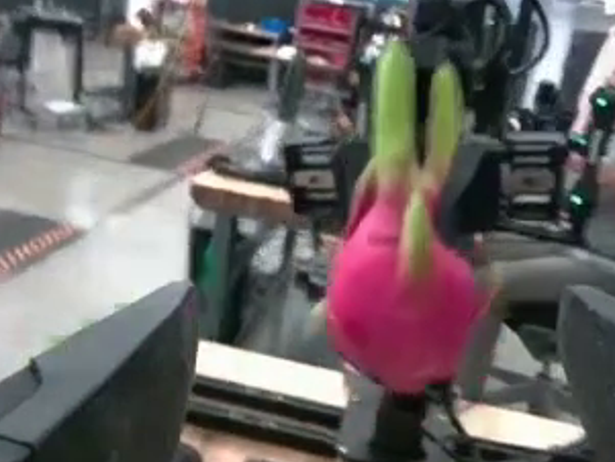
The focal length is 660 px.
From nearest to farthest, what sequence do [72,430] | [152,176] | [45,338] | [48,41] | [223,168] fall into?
[72,430] → [223,168] → [45,338] → [152,176] → [48,41]

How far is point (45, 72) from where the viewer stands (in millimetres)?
5522

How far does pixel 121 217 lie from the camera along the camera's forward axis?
13.150 feet

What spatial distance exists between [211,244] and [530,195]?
1.65 metres

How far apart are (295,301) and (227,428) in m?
2.12

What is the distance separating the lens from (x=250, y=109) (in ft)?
18.13

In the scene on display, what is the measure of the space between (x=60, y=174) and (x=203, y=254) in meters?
2.81

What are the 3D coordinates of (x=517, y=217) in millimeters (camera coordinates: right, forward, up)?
(140, 436, 9)

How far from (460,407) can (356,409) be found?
0.466ft

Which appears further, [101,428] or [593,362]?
[593,362]

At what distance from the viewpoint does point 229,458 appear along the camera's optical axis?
697mm

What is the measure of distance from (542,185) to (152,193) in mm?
4293

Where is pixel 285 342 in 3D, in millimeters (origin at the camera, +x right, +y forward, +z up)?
(-85, 2543, -421)

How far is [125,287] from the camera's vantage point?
3.12m

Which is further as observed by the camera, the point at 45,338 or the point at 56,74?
the point at 56,74

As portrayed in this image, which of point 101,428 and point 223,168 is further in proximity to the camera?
point 223,168

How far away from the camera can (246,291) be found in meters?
2.44

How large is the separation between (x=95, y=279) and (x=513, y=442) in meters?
2.69

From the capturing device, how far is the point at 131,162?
203.45 inches

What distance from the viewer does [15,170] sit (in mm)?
4532

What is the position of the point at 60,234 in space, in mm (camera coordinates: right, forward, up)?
(-1335, 3618, -13)

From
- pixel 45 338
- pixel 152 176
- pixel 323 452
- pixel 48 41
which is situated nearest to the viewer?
pixel 323 452

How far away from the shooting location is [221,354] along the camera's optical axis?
34.54 inches
